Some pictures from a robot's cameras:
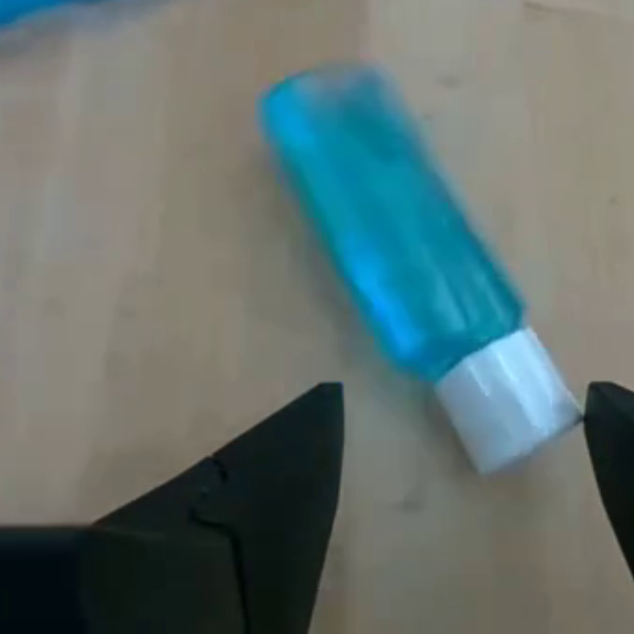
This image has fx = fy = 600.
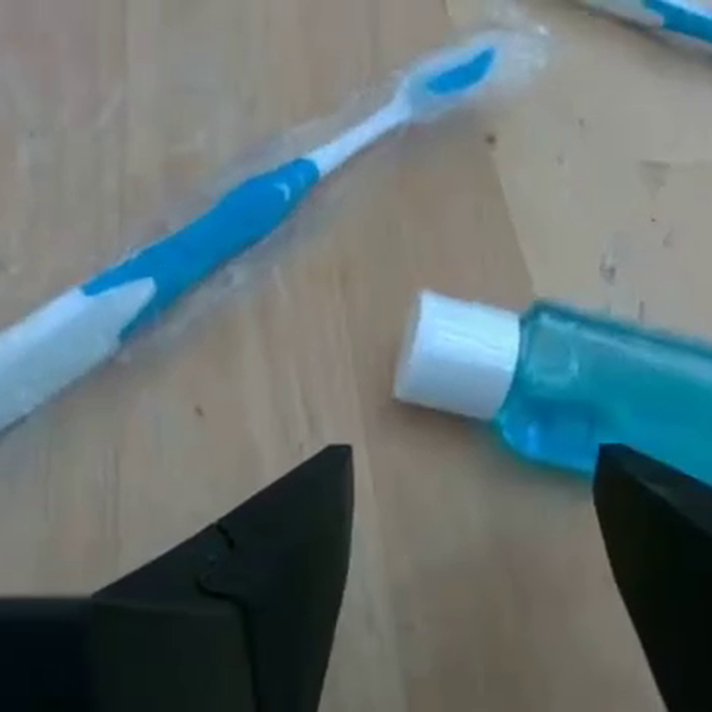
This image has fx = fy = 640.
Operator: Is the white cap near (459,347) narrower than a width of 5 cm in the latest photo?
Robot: yes
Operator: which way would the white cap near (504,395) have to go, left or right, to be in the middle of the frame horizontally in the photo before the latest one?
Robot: left
